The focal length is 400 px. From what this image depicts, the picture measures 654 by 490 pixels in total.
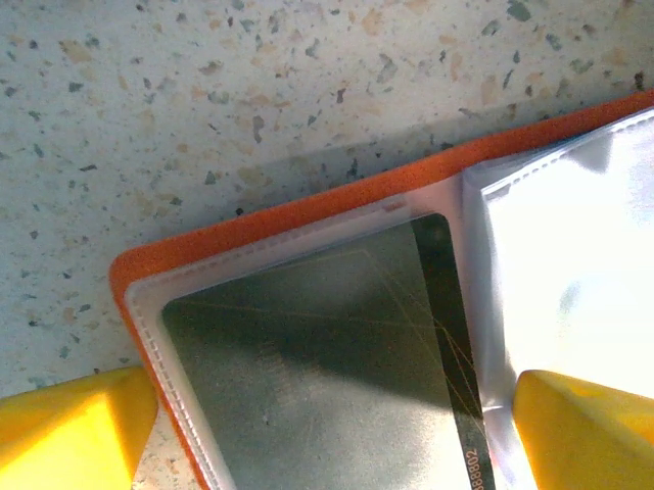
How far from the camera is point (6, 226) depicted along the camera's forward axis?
0.081 metres

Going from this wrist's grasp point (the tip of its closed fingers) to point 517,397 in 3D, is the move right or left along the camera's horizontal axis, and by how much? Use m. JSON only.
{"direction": "right", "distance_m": 0.043}

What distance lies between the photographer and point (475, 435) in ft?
0.298

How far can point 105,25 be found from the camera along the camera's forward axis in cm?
7.2

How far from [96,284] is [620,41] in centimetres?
11.8

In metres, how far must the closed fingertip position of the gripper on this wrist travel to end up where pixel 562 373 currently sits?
0.055

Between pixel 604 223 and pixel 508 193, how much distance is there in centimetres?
2.6

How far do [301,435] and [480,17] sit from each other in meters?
0.091

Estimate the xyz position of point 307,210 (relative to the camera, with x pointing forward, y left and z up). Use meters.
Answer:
(0.075, 0.004, 0.006)

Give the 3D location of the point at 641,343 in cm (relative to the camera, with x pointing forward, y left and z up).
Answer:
(9.4, -7.5, -2.4)

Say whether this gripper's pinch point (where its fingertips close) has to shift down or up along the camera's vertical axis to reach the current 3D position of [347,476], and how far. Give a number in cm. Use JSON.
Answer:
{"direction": "down", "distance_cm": 1.8}

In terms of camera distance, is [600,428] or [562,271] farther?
[562,271]

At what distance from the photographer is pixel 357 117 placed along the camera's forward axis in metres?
0.079

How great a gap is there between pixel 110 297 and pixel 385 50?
0.077 meters

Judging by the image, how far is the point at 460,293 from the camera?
8.1cm

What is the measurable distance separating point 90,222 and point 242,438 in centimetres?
5.5

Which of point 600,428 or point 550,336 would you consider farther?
point 550,336

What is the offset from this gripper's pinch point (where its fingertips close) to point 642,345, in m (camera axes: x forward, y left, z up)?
(0.001, -0.074, 0.010)

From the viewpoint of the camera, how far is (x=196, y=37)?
7.3 cm

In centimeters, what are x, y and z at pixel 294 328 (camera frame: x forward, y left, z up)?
(7.8, 0.6, -1.6)

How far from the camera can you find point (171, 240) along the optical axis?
7.4 cm

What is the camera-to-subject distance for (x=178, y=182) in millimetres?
80

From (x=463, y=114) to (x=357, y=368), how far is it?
2.19 inches

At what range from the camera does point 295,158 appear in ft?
0.263
